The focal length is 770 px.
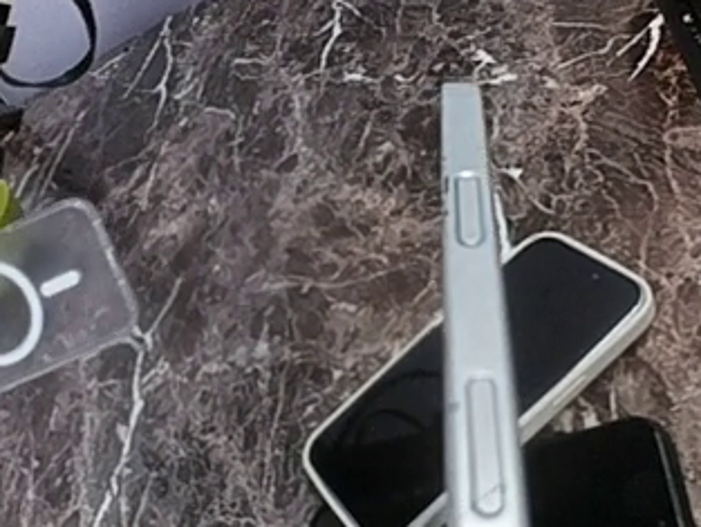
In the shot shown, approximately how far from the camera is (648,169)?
0.34m

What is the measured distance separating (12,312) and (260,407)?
5.41 inches

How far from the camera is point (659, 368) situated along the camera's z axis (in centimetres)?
28.3

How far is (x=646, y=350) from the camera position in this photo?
0.29m

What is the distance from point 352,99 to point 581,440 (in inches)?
11.29

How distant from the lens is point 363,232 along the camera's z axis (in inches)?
15.99

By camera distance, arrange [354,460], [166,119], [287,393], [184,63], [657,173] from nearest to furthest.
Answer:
[354,460], [657,173], [287,393], [166,119], [184,63]

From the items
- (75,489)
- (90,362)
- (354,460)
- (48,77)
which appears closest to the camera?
(354,460)

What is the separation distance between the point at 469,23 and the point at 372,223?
164 mm

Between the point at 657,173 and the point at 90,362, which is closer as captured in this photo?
the point at 657,173

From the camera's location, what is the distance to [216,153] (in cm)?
52.3

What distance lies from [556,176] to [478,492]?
0.32 meters

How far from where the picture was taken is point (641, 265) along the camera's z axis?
314mm

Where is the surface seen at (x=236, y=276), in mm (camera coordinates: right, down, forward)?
(-65, 7, 435)

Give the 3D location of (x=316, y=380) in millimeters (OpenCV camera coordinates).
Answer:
(-16, 55, 364)

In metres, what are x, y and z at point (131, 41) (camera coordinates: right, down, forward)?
(-0.222, -0.221, 0.730)

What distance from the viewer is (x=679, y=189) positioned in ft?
1.08

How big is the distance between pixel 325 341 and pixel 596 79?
0.20 metres

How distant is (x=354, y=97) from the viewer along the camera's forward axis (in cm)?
48.5

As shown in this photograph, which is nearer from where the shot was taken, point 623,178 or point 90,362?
point 623,178

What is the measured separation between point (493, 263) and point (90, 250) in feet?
1.02

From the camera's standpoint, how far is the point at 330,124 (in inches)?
18.83

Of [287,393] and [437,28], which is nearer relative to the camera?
[287,393]
